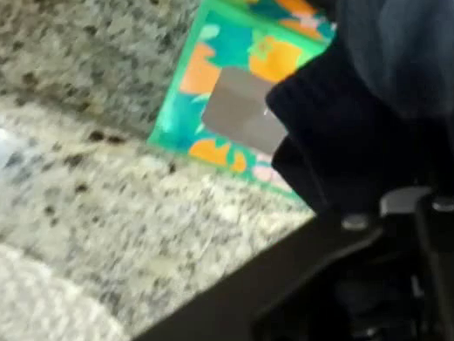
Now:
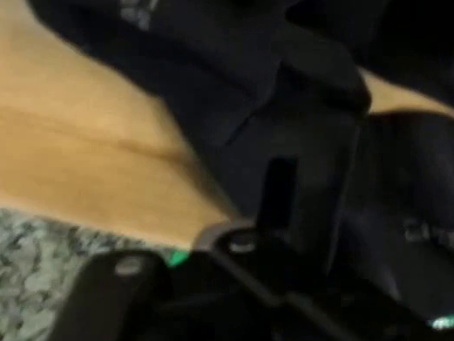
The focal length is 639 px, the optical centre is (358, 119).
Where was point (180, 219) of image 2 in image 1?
out of view
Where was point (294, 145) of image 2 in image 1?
out of view
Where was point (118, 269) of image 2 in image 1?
on the gripper
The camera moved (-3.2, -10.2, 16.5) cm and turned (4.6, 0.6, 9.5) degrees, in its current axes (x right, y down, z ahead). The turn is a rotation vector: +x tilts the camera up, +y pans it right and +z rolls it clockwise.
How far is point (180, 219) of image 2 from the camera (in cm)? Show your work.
In image 1: out of view, so can't triangulate
Depth by eye: about 23.4 cm
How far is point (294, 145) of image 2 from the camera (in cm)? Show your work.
In image 1: out of view, so can't triangulate
Depth by eye: about 22.0 cm
